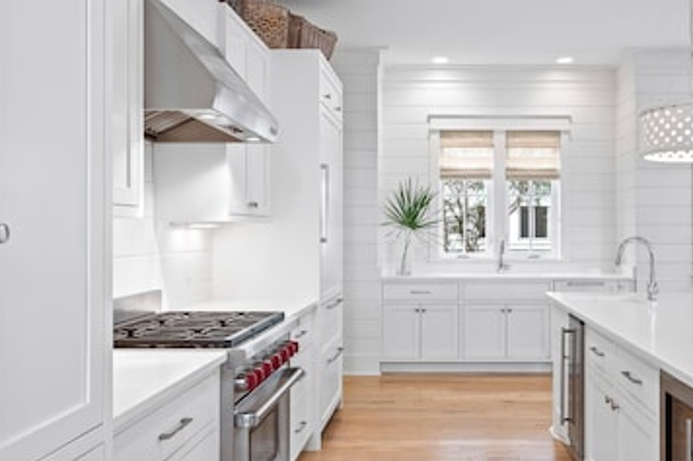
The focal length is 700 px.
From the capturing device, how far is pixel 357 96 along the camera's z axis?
5.99m

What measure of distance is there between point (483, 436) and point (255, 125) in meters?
2.50

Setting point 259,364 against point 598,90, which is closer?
point 259,364

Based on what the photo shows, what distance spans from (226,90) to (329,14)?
2.94 meters

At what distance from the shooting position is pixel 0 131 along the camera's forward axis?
110cm

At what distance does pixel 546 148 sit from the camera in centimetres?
647

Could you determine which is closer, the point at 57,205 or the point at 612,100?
the point at 57,205

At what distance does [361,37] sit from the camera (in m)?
5.69

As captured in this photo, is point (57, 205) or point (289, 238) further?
point (289, 238)

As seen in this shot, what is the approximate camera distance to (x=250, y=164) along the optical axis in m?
3.56

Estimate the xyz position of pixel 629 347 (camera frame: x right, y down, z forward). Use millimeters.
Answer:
(969, 400, 2266)

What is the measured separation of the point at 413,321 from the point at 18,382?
5.08 meters

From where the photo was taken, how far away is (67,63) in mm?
1305

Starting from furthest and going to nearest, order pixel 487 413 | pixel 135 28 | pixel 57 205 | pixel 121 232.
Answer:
pixel 487 413 > pixel 121 232 > pixel 135 28 > pixel 57 205

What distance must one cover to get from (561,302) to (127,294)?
217 cm

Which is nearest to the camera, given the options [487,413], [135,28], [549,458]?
[135,28]

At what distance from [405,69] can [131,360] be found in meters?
4.95

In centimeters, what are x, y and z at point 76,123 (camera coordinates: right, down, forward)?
(-48, -19, 134)

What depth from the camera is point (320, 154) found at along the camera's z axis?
13.5 feet

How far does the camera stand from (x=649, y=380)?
212 centimetres

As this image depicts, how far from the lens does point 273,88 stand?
4098 millimetres

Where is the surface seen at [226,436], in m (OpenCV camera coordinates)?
(-0.38, 0.68, 2.34)

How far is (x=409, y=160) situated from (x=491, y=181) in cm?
81
